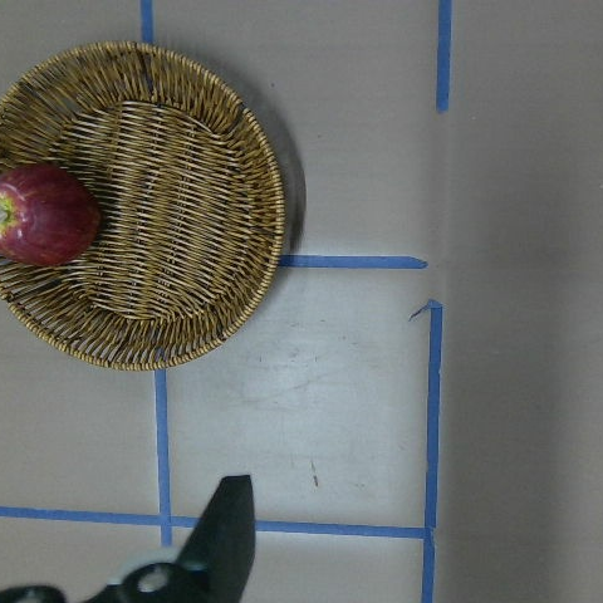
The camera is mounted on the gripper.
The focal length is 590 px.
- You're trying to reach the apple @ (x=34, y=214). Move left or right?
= left
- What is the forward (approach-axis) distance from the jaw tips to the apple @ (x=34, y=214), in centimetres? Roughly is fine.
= 27
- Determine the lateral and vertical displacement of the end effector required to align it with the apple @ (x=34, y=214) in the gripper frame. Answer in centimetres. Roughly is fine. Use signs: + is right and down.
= (-26, -5)
